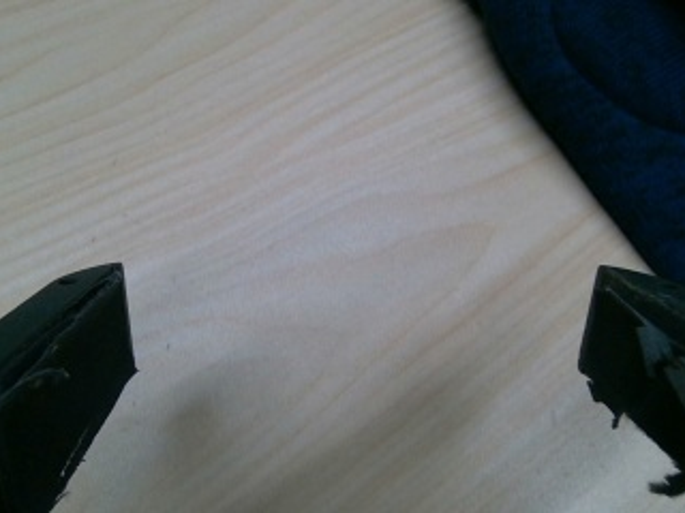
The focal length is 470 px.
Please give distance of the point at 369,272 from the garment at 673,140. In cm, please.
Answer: 10.0cm
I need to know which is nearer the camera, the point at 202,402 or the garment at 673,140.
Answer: The point at 202,402
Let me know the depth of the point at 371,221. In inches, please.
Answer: 5.6in
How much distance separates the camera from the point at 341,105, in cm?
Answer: 16.2cm
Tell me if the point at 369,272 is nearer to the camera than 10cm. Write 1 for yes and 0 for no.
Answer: 0
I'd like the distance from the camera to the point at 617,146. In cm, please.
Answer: 14.8cm
